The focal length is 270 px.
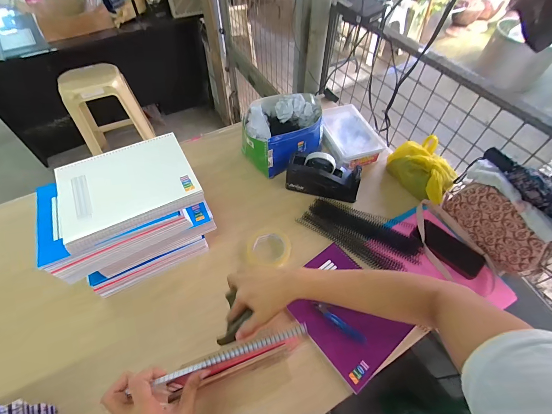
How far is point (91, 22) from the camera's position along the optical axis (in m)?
1.75

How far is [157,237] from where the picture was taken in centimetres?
58.2

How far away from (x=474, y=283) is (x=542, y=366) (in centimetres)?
55.2

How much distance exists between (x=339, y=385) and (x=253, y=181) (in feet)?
1.81

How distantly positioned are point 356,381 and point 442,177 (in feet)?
1.80

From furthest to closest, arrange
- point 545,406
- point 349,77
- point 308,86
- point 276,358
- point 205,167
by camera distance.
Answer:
point 308,86
point 349,77
point 205,167
point 276,358
point 545,406

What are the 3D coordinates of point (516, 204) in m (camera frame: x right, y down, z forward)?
(0.529, -0.005, 0.604)

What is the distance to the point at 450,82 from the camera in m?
0.70

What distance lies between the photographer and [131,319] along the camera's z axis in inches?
24.69

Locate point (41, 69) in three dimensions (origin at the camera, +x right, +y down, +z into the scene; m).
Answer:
(-1.581, -0.928, 1.847)

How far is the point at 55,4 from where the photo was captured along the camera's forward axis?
162.0 cm

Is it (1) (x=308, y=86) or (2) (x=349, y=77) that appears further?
(1) (x=308, y=86)

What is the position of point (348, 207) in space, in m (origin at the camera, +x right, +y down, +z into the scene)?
(0.203, 0.001, 0.769)

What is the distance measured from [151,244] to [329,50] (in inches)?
35.96

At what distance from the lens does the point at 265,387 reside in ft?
1.70

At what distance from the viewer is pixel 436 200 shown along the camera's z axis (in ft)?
2.37

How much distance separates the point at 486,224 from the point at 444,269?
0.15m

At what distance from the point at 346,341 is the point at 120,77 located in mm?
2047

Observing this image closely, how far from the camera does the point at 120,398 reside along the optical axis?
0.33 m

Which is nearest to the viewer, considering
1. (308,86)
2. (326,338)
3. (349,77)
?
(326,338)

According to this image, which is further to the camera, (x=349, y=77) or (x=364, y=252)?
(x=349, y=77)

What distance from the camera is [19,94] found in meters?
1.86

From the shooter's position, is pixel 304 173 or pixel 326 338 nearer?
pixel 326 338
